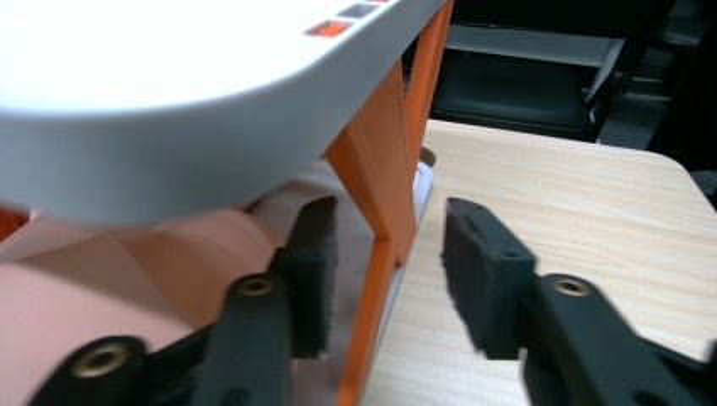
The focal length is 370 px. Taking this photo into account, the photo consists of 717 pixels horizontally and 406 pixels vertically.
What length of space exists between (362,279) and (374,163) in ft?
0.48

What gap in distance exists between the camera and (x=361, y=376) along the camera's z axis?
15.3 centimetres

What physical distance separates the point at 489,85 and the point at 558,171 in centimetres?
76.8

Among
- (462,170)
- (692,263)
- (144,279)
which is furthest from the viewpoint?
(462,170)

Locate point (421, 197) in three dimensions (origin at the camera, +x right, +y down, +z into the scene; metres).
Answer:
(0.050, -0.004, 0.286)

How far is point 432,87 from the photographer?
159 millimetres

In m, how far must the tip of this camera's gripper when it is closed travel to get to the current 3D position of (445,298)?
0.13

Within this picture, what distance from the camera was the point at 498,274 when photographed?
0.235 feet

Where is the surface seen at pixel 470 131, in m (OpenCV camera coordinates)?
(0.120, -0.076, 0.391)

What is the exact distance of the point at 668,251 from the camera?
10.17 inches

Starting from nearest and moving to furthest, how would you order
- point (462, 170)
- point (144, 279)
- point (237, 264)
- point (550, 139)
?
point (144, 279) → point (237, 264) → point (462, 170) → point (550, 139)

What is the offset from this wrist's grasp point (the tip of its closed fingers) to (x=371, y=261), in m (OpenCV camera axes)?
(-0.004, 0.017, 0.036)

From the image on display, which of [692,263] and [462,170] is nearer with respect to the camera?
[692,263]

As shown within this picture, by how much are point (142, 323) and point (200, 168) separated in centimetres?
17.9

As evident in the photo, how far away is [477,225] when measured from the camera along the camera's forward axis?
0.278 feet

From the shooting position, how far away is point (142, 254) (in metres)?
0.21

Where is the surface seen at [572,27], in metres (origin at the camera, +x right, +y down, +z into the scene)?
(0.459, -0.374, 0.781)

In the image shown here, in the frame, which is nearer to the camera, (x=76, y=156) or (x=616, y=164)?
(x=76, y=156)

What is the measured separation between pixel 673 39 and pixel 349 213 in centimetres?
178.3

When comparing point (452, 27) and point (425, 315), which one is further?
point (452, 27)

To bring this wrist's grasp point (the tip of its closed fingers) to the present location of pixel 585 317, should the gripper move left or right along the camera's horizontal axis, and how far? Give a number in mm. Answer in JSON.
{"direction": "right", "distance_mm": 27}

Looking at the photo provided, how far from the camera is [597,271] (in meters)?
0.24

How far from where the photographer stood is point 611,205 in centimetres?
29.7

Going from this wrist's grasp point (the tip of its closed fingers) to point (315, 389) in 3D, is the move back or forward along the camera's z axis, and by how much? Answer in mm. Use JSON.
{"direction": "forward", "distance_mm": 59}

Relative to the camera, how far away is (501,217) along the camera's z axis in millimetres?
285

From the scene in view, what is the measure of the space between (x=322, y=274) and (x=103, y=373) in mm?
37

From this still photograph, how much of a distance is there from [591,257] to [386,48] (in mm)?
256
